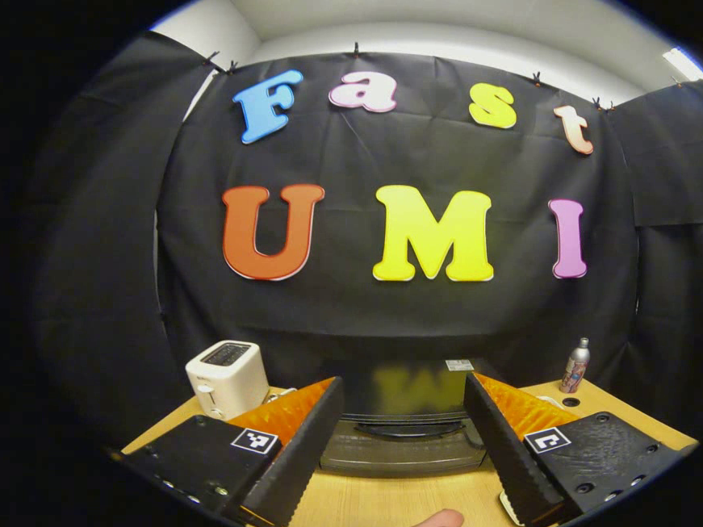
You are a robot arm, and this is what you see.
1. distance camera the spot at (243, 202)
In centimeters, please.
It's about 69.9 cm away.
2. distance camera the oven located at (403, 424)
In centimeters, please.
It's about 24.7 cm away.
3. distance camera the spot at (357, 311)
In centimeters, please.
It's about 67.0 cm away.
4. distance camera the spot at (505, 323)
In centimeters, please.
It's about 61.6 cm away.
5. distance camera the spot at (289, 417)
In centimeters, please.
It's about 9.5 cm away.
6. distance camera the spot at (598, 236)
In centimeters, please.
It's about 57.6 cm away.
